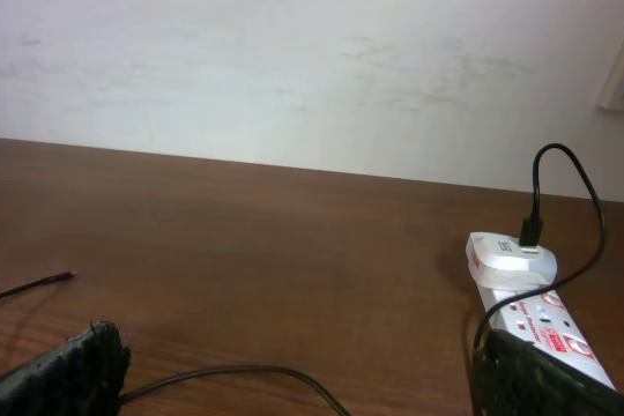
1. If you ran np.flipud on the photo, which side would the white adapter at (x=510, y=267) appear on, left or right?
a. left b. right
b.
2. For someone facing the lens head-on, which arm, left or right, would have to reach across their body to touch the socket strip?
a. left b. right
b.
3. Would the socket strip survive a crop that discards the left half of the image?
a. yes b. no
a.
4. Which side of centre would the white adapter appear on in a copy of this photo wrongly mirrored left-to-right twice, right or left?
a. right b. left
a.
